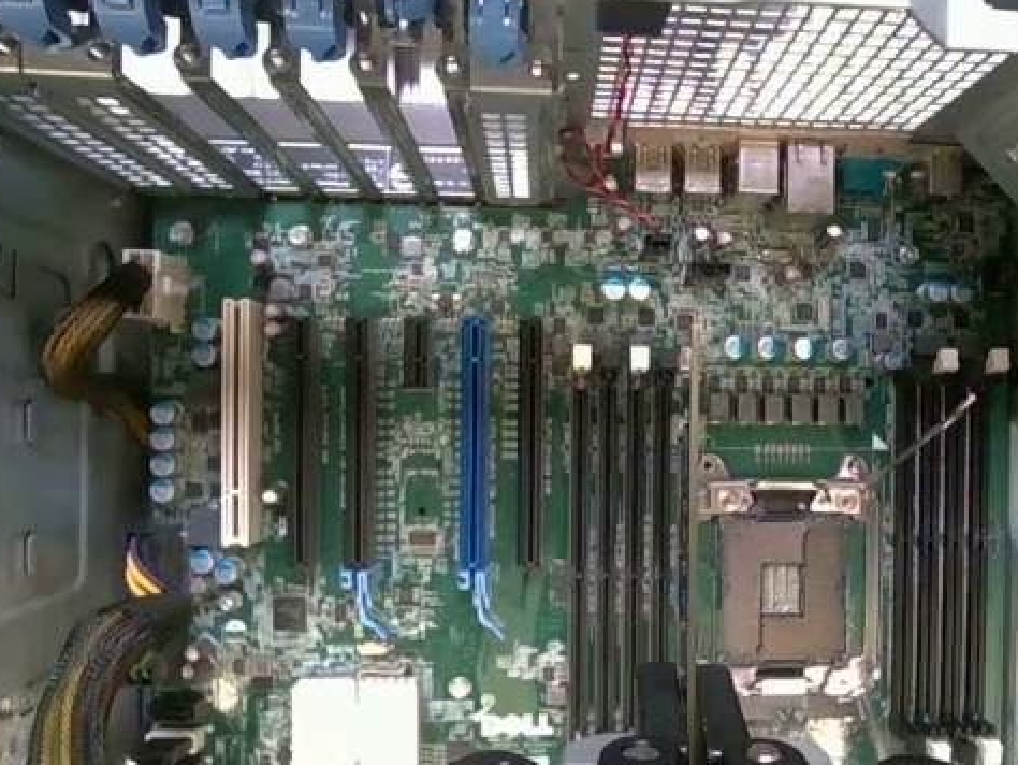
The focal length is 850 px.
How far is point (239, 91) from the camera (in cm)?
20.7
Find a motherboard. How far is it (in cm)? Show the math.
Pixel: (484, 463)
Edges: (154, 534), (1003, 485)
Size in the image = sqrt((1003 - 154)^2 + (534 - 485)^2) = 850 px
Actual size: about 31.1 cm
Distance from the camera = focal length * actual size / size in the image = 850 * 31.1 / 850 = 31.1 cm
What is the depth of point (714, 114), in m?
0.272
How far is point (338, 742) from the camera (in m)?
0.303
